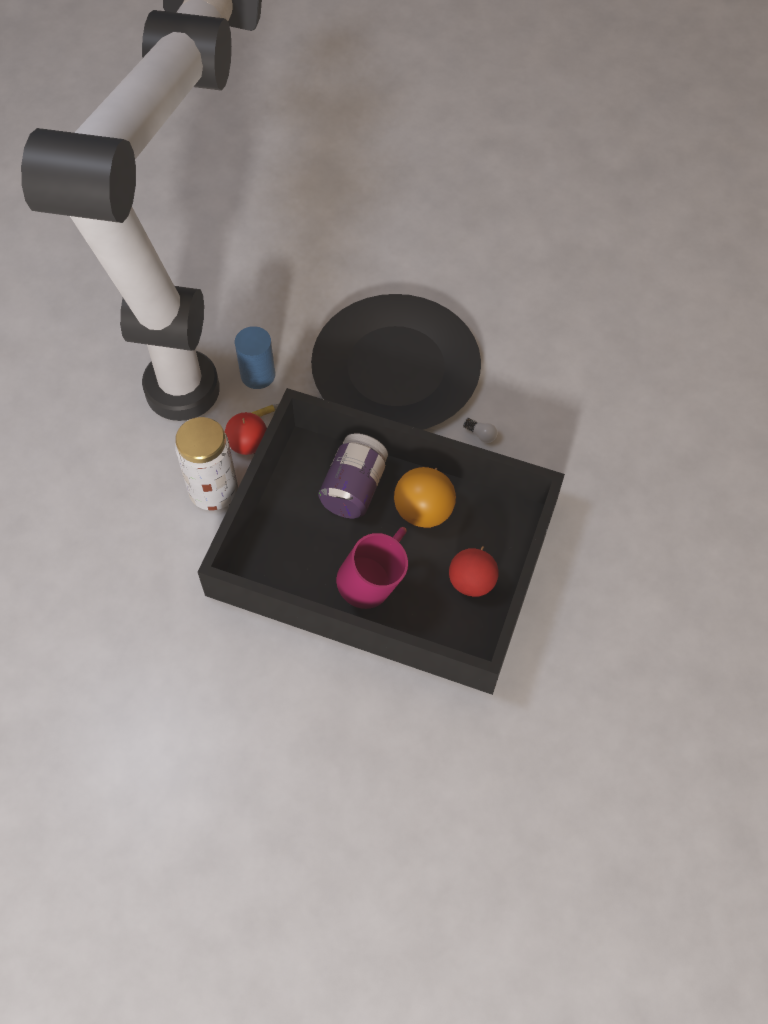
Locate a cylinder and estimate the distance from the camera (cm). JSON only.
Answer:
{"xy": [255, 357], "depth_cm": 160.4}

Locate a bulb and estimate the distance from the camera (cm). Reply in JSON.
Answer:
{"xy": [481, 430], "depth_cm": 161.3}

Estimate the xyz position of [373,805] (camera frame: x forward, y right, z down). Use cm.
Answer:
(138.7, -1.3, 35.6)

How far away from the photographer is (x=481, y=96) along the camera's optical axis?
77.22 inches

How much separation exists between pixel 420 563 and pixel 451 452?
0.157 metres

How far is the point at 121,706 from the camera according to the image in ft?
4.738

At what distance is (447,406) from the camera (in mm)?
1646

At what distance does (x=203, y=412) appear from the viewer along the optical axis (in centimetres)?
164.4

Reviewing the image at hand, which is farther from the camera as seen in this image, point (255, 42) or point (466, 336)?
point (255, 42)

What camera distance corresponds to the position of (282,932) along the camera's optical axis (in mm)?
1318

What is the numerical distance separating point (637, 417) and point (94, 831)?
0.928m

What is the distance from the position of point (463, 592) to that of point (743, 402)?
529 millimetres

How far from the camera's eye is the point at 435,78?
1981 mm

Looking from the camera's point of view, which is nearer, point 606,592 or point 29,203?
point 29,203

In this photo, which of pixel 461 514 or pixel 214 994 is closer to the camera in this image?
pixel 214 994

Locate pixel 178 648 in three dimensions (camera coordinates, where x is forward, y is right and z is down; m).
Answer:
(1.481, -0.266, 0.177)

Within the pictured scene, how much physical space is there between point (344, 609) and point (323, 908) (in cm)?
37.7

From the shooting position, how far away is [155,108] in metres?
1.249

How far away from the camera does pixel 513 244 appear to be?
1806 mm
